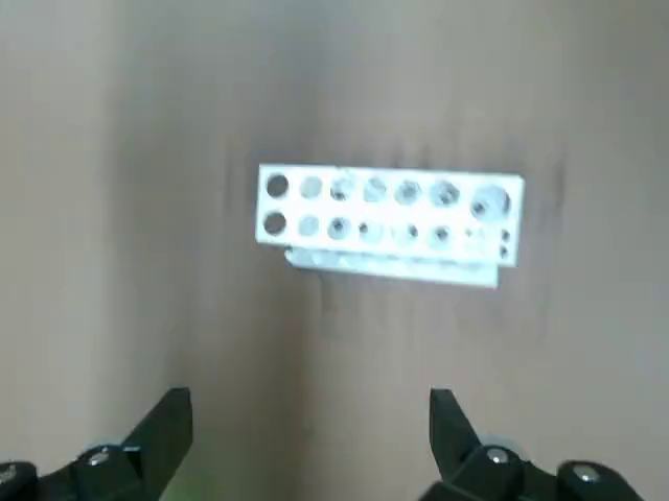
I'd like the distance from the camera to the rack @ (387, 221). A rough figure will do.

34 cm

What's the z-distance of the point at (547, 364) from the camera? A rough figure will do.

40 cm

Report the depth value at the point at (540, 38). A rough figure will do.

38 cm

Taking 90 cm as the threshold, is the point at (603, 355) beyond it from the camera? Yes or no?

no

